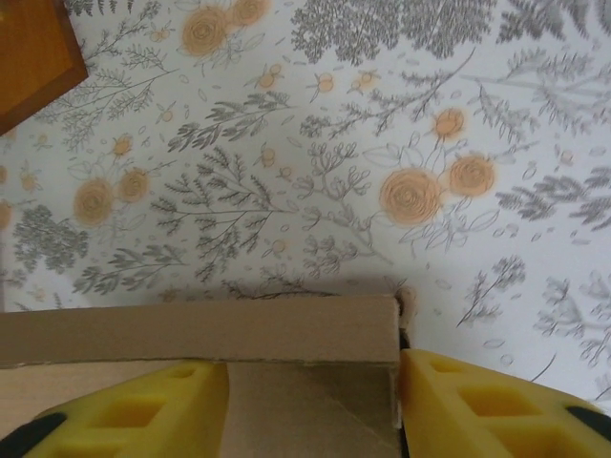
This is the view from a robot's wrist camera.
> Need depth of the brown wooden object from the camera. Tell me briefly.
0.330 m or so.
